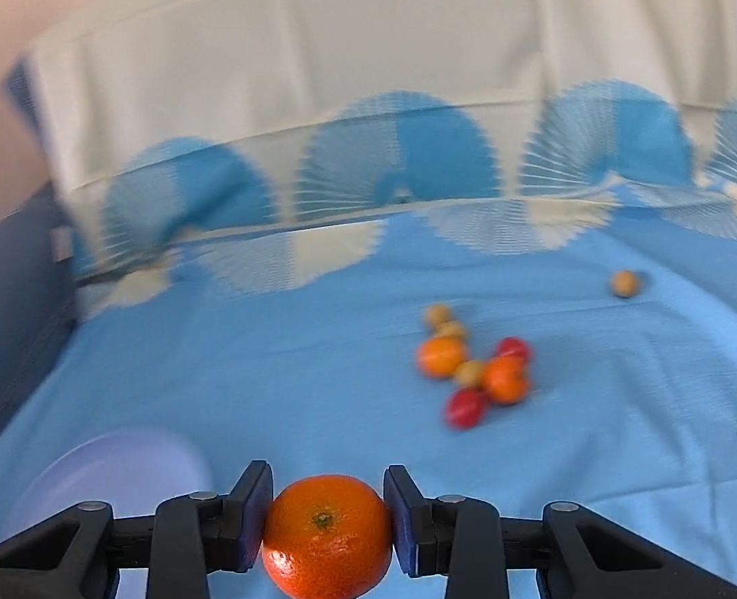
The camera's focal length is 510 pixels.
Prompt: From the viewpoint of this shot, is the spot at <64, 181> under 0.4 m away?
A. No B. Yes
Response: A

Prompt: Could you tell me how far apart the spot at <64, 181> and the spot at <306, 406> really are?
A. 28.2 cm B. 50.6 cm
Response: B

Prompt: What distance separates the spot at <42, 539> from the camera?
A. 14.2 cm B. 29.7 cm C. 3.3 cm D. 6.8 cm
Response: D

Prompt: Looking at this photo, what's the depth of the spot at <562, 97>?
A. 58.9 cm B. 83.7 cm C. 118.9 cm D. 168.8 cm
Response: A

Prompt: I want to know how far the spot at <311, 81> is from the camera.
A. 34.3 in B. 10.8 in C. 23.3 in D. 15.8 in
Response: C

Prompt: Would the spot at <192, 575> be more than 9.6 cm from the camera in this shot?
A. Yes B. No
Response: B

